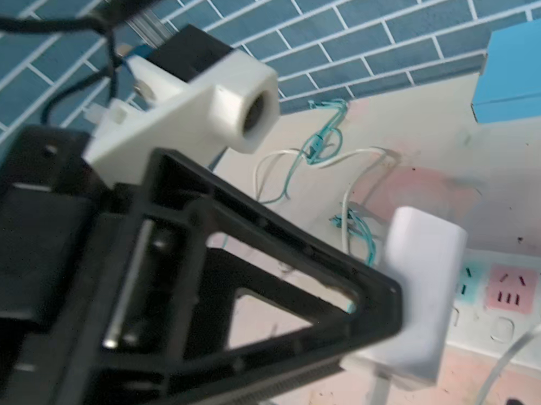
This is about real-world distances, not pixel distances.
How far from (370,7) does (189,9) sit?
340 millimetres

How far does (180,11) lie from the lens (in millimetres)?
711

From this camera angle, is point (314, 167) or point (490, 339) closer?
point (490, 339)

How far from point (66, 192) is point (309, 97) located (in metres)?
0.63

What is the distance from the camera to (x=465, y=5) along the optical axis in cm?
41.7

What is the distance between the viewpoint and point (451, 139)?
400 millimetres

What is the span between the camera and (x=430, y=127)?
43.5 cm

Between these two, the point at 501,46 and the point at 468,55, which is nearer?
the point at 501,46

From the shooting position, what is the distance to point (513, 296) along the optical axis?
0.23 metres

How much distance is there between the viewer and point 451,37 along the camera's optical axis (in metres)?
0.46

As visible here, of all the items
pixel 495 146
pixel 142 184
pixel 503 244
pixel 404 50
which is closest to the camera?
pixel 142 184

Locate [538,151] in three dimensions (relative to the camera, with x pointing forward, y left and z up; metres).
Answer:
(0.311, -0.266, 0.049)

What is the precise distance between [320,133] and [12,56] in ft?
1.53

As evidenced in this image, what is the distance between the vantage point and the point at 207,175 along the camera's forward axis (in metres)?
0.11

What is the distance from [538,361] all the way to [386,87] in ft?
1.56

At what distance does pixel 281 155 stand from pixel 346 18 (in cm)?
22.9

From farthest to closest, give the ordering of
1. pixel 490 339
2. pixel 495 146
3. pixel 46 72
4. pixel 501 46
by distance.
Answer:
pixel 46 72
pixel 501 46
pixel 495 146
pixel 490 339

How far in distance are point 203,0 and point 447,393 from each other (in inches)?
25.52

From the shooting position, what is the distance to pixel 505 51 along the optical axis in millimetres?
377

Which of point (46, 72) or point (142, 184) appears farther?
point (46, 72)

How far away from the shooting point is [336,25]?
55.0 centimetres

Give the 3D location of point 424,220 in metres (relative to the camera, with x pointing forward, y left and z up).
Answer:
(0.113, -0.051, -0.006)

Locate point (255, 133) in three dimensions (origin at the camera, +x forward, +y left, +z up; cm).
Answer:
(17.2, 0.5, 2.9)
